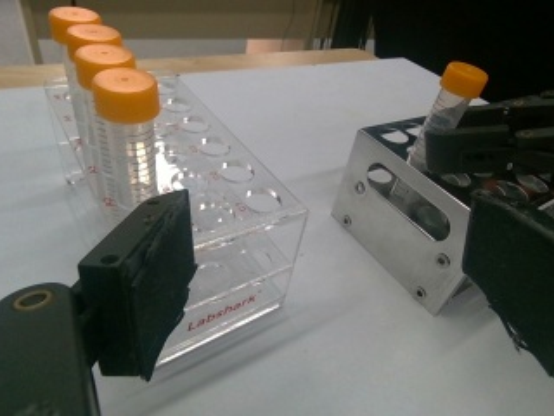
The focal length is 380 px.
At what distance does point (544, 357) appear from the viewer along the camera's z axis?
0.070 m

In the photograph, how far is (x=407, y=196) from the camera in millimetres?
223

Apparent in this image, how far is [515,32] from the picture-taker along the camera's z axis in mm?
997

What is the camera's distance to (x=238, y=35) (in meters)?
1.652

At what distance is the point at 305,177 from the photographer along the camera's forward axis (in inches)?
12.33

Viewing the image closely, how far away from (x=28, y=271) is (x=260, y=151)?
0.194 metres

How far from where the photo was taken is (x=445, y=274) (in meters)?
0.208

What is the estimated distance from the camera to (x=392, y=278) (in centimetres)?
24.2

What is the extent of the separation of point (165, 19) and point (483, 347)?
5.269 feet

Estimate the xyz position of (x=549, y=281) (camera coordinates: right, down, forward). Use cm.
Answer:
(5.2, 1.4, 6.9)

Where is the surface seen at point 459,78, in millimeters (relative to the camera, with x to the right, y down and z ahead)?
(91, -64, 183)

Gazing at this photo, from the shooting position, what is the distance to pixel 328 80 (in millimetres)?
489

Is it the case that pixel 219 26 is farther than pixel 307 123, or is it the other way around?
pixel 219 26

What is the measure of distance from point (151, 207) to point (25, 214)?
0.195 meters

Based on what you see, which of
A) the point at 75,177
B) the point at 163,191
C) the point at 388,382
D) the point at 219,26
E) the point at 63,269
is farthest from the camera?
the point at 219,26

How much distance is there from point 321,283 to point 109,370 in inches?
6.71

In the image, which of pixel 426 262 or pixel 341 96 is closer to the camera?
pixel 426 262
